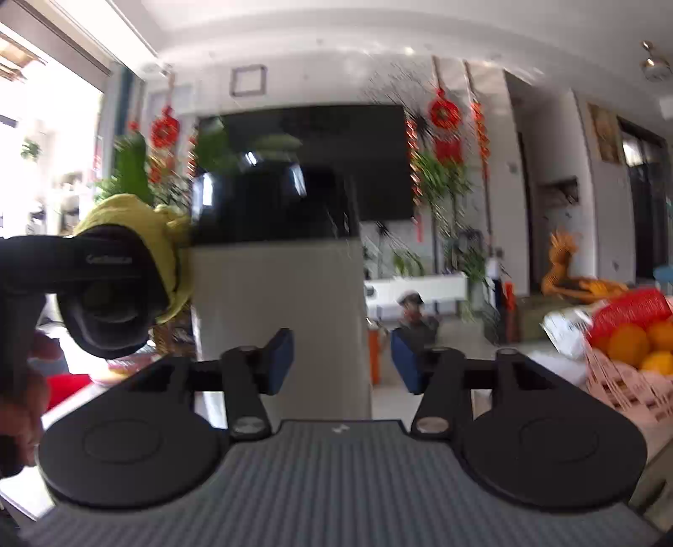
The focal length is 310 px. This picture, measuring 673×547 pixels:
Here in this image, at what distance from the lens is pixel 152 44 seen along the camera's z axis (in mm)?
1869

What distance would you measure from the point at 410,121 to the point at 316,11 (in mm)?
1274

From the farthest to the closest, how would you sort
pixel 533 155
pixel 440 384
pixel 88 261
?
pixel 533 155 → pixel 88 261 → pixel 440 384

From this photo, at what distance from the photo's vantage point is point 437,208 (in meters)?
2.390

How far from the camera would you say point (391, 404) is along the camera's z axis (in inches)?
17.33

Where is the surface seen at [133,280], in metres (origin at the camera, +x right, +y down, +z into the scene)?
(-0.111, 0.009, 0.141)

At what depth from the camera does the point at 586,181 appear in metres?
2.598

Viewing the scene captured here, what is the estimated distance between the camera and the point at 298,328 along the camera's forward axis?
0.173 metres

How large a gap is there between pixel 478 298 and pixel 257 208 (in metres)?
2.537

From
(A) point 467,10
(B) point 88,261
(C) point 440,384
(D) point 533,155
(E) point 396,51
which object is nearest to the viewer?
(C) point 440,384

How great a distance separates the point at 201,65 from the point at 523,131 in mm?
3750

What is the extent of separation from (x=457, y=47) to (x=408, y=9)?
585 millimetres

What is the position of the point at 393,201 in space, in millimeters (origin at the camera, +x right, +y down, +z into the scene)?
(379, -470, 2333)

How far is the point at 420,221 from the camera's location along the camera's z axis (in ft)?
7.838

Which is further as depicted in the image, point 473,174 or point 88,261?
point 473,174

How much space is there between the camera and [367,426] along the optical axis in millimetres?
58

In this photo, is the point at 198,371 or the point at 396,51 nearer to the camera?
the point at 198,371

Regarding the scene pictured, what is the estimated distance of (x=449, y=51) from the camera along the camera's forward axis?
2.305 metres

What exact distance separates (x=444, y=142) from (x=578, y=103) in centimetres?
196.3

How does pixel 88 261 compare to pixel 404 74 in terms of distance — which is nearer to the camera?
pixel 88 261

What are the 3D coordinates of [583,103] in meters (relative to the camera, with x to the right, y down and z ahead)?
(2.730, -1.824, 2.457)

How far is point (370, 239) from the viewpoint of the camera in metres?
2.376

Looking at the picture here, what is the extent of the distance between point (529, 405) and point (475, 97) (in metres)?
3.067
